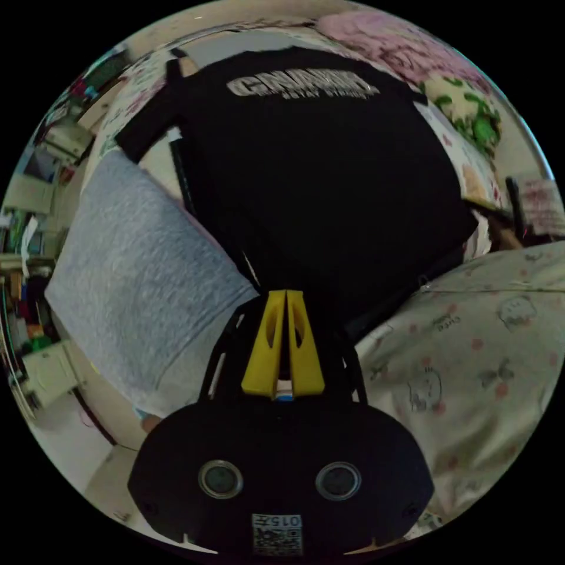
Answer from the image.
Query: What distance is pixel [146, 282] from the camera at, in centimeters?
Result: 12.9 cm.
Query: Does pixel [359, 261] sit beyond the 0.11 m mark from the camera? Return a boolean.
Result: True
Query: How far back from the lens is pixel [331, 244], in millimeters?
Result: 226 mm.
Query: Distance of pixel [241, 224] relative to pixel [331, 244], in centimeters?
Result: 13.0 cm.
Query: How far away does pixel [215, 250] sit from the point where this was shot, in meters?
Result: 0.175 m.
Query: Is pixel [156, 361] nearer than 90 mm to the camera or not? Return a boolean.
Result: False
